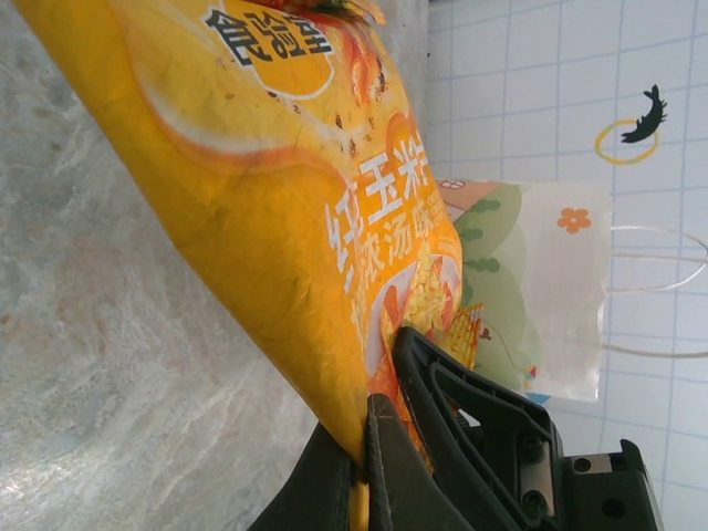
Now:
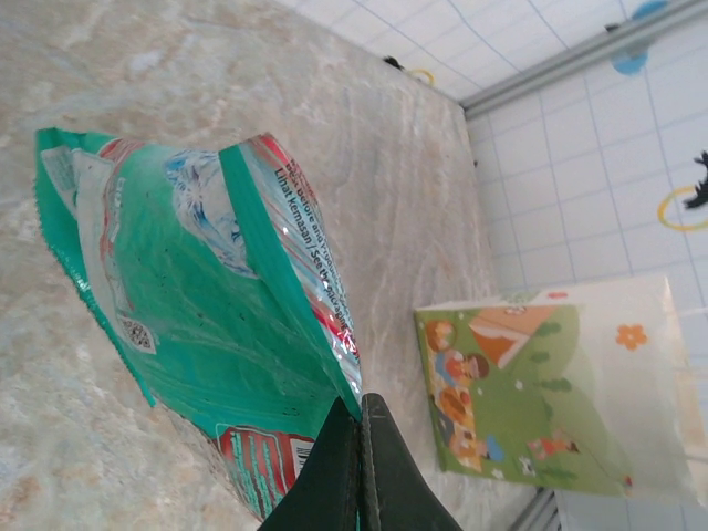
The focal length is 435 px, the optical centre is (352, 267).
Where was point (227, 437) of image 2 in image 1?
moved
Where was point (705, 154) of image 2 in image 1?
[655, 88]
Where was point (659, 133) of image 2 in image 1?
[619, 57]
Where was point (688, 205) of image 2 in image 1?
[626, 138]
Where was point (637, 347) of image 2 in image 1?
[579, 231]
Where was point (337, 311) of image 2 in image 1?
moved
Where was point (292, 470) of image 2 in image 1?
moved
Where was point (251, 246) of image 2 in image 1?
moved
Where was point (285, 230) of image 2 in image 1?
moved
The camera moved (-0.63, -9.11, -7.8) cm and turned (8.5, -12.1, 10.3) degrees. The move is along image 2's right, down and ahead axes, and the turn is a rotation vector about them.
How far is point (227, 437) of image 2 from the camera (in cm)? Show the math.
In image 1: it moved, so can't triangulate
Estimated depth ≈ 12.4 cm
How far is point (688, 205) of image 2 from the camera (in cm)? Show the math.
In image 1: (626, 138)
Lens distortion: small
Without the rotation = (626, 138) rotated by (-8.5, 12.1, -10.3) degrees = (731, 129)
Shift in y = 129 - 205 = -76 px
Pixels from centre = 129 - 267 = -138 px
Depth = (focal length × move down - pixels from centre × move ahead) / shift = (435 × (-9.11) - (-138) × (-7.8)) / (-76) = (-3962.85 - 1076.4) / (-76) = -5039.25 / (-76) = 66.3 cm
